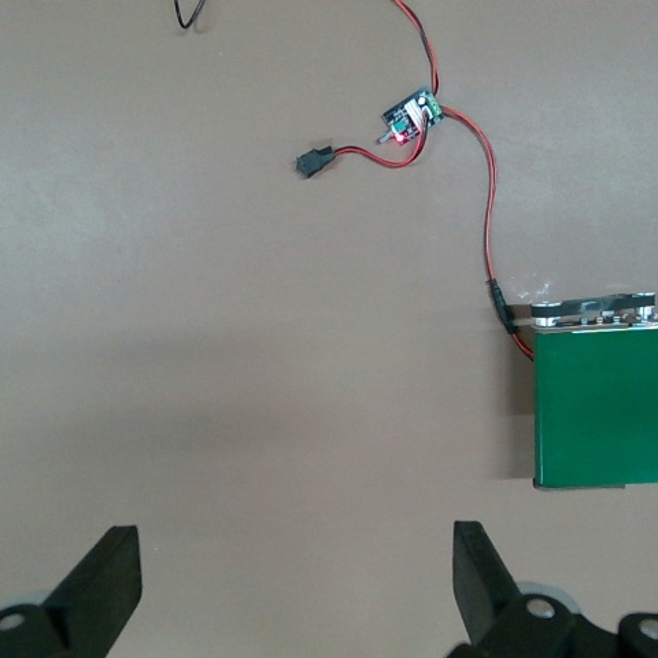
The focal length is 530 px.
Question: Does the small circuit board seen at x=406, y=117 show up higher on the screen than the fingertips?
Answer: yes

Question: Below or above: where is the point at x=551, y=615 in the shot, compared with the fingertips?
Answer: below

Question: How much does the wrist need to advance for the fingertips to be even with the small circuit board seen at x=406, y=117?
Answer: around 37.1 cm

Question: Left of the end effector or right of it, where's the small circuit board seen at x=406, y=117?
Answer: right

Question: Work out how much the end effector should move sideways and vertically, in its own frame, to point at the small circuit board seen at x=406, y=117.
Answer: 8.0 cm right / 24.2 cm up

